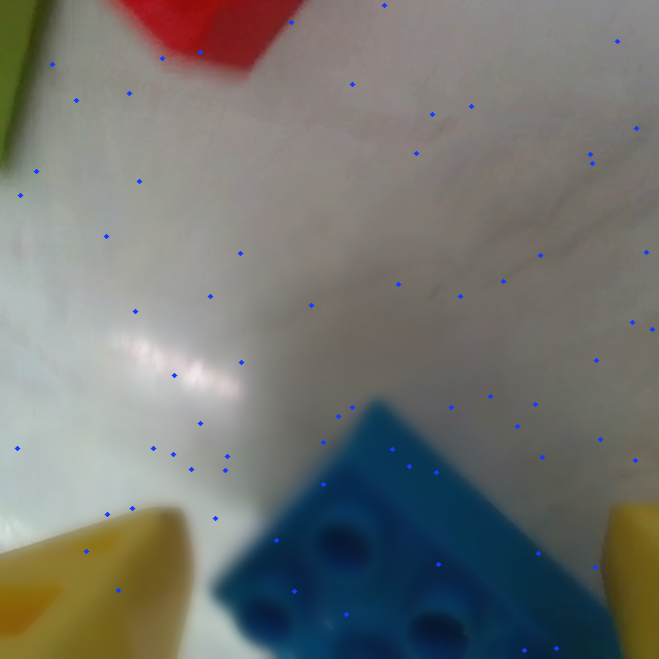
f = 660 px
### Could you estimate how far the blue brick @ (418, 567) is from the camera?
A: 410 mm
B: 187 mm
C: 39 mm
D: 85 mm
D

